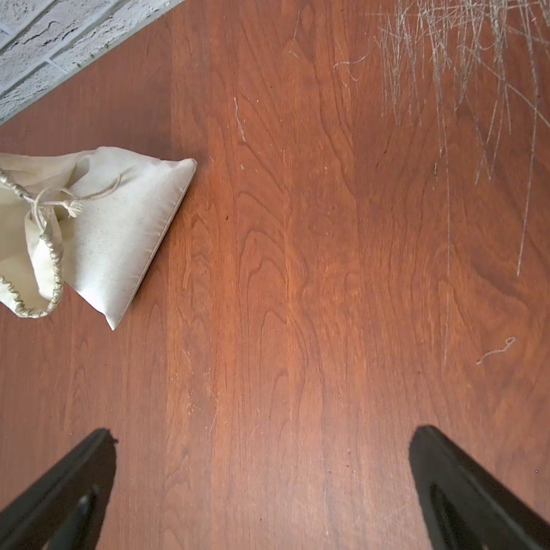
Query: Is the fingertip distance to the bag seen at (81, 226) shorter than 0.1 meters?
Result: no
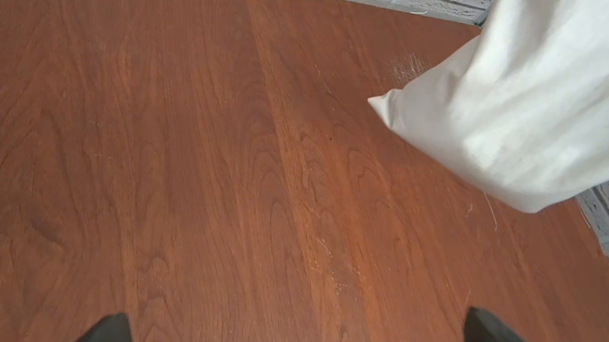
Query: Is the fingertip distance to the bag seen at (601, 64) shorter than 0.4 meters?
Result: yes
